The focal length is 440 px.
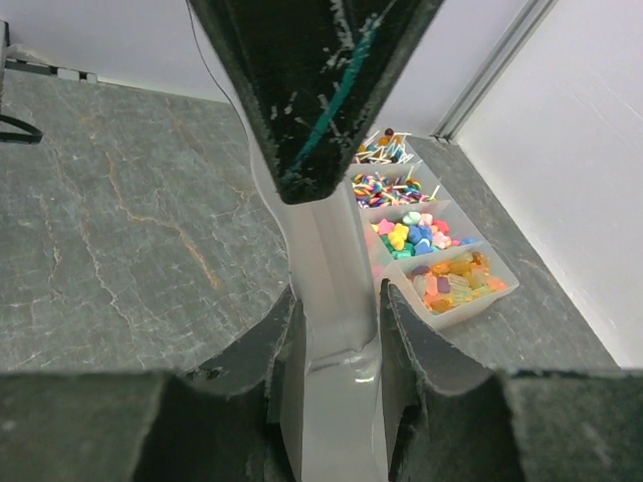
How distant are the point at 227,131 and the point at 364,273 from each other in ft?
1.575

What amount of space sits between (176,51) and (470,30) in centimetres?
47.4

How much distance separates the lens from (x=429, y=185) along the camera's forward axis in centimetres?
59.0

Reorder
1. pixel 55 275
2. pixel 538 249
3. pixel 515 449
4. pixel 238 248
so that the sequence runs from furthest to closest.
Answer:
pixel 538 249, pixel 238 248, pixel 55 275, pixel 515 449

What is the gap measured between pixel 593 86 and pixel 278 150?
73.3cm

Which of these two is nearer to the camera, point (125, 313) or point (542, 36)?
point (125, 313)

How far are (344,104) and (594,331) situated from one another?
683 mm

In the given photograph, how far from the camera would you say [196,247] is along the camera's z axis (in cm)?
42.4

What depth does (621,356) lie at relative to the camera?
59.5 cm

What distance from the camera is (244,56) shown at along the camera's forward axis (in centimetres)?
7.2

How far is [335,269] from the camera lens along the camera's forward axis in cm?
12.0

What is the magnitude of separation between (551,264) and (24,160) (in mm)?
709

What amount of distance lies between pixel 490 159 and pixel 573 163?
0.526 feet

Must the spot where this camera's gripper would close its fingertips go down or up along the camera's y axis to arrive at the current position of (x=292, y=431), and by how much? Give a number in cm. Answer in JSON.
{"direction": "down", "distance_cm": 2.1}

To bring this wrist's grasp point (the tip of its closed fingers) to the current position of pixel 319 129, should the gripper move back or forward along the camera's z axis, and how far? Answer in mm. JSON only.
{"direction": "back", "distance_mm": 63}

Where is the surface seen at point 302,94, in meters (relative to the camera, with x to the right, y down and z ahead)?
(-0.003, -0.027, 0.080)

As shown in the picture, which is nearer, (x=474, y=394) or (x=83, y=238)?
(x=474, y=394)

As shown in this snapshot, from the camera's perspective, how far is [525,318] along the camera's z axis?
56.5 centimetres

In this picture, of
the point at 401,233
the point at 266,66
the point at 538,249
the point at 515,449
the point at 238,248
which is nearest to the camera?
the point at 515,449

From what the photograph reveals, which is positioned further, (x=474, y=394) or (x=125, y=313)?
(x=125, y=313)

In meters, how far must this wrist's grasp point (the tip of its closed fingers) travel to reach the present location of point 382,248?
0.308

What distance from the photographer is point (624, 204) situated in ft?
1.980

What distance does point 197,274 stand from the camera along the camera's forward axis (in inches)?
15.98

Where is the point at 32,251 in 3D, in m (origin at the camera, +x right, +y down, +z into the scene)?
(-0.229, 0.008, 0.359)

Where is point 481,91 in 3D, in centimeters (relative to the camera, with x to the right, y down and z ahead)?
(30.6, -28.5, 80.8)

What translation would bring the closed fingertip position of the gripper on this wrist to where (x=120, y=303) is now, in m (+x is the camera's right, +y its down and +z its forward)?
(-0.169, 0.033, 0.209)

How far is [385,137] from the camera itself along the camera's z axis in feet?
2.028
